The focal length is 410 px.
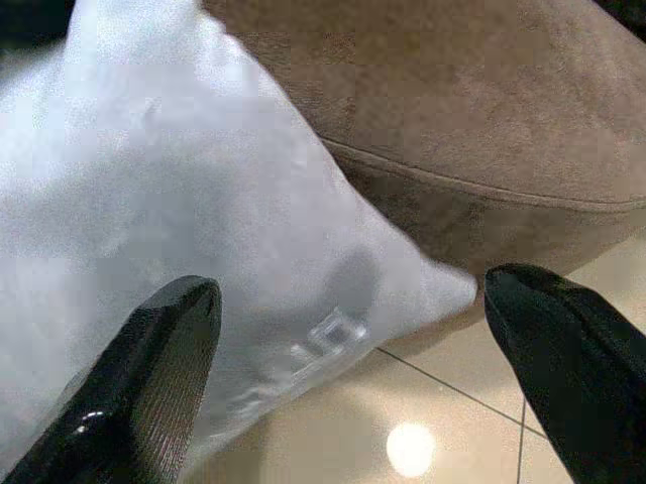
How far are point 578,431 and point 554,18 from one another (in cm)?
30.1

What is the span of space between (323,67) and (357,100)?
0.025 m

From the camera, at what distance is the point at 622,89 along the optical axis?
0.274 m

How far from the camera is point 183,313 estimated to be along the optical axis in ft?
0.260

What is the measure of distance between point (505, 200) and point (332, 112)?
4.63 inches

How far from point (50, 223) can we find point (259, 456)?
391 mm

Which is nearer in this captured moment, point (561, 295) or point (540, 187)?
point (561, 295)

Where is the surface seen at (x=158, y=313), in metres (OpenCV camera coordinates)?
(-0.031, 0.015, 0.077)

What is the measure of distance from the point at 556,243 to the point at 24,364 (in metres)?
0.312

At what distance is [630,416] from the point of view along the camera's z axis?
0.061m

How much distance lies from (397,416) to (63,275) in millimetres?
463

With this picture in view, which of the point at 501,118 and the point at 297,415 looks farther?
the point at 297,415

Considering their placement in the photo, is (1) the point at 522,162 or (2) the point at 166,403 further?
(1) the point at 522,162

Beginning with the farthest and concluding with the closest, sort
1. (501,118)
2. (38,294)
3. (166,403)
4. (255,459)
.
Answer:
(255,459)
(501,118)
(38,294)
(166,403)

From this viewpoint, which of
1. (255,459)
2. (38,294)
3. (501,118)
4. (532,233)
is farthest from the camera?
(255,459)

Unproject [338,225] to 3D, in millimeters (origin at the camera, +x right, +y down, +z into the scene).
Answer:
(7, -4, 169)

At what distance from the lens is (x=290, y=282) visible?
0.165 m

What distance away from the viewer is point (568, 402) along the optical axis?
0.075m

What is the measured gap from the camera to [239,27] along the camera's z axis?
0.212 m

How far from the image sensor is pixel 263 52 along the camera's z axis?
211 mm

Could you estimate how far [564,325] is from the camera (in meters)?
0.073

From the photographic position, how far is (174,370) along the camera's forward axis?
73 mm

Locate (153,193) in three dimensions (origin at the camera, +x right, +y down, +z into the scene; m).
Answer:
(-0.062, -0.016, 0.150)
